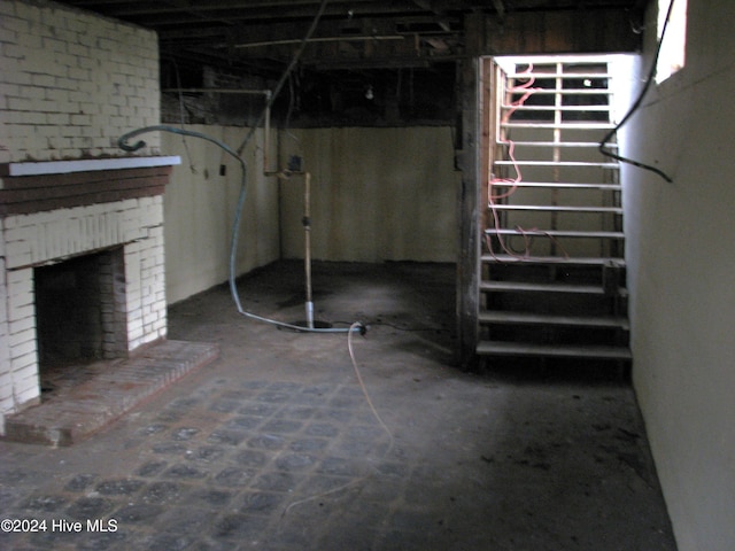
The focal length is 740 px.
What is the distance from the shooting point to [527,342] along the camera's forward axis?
6094 millimetres

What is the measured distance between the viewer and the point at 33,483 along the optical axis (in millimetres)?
3951

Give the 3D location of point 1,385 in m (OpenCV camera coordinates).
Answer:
(-2.21, 0.66, 4.48)

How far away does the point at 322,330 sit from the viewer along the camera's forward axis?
23.0 ft

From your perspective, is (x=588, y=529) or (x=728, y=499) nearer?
(x=728, y=499)

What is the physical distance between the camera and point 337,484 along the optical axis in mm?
3955

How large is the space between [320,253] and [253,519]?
7.44 meters

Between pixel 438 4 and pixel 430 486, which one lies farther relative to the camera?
pixel 438 4

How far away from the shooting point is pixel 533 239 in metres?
9.00

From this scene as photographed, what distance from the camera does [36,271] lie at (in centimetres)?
588

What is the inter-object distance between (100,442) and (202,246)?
176 inches

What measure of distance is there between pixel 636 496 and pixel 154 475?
8.39 feet

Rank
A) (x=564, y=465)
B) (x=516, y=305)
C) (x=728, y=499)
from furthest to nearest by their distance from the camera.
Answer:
(x=516, y=305) > (x=564, y=465) > (x=728, y=499)

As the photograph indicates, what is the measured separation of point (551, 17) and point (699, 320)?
319 centimetres

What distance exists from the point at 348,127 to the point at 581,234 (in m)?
5.08

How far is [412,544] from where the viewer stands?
337cm

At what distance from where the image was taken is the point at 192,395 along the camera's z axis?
531 cm

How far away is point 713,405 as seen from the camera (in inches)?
105

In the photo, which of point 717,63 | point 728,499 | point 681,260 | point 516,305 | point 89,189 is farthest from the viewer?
point 516,305

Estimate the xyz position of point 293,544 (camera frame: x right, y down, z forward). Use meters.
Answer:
(-0.34, 1.22, 3.37)

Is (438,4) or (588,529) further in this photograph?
(438,4)

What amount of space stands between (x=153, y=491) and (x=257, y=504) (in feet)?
1.89

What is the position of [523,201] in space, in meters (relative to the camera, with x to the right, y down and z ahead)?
(1.94, -0.92, 9.26)
